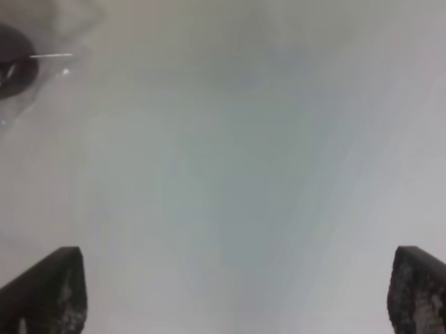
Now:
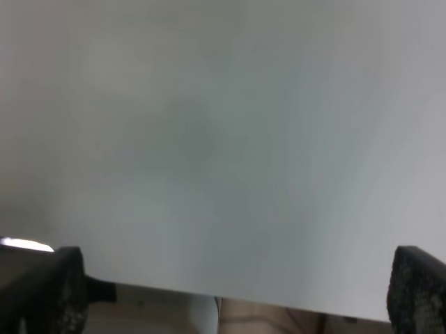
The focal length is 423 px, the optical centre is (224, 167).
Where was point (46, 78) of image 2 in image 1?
hidden
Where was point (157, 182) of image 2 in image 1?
out of view
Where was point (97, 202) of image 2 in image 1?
out of view
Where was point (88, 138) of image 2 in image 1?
out of view
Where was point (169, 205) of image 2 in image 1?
out of view
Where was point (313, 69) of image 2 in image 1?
out of view
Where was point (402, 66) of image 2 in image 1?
out of view
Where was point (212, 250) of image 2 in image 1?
out of view
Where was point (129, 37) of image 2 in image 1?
[108, 293]
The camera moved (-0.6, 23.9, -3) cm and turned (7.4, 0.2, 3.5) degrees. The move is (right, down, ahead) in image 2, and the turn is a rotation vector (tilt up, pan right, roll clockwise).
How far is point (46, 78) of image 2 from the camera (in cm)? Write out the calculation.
Same point in image 1: hidden, so can't triangulate
Depth ≈ 34.0 cm
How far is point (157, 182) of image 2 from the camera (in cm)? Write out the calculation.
Same point in image 1: out of view, so can't triangulate
Depth ≈ 34.0 cm
